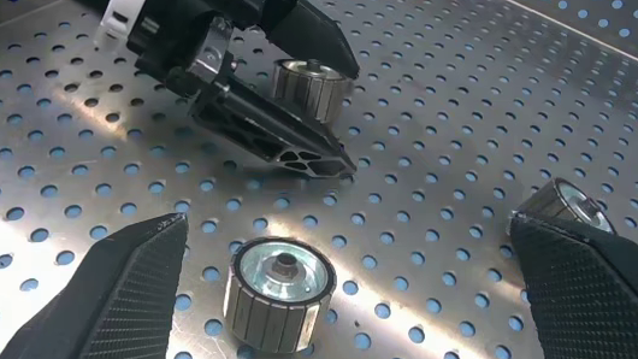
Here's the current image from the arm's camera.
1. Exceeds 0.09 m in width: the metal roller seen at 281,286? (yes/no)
No
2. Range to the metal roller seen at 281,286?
0.159 m
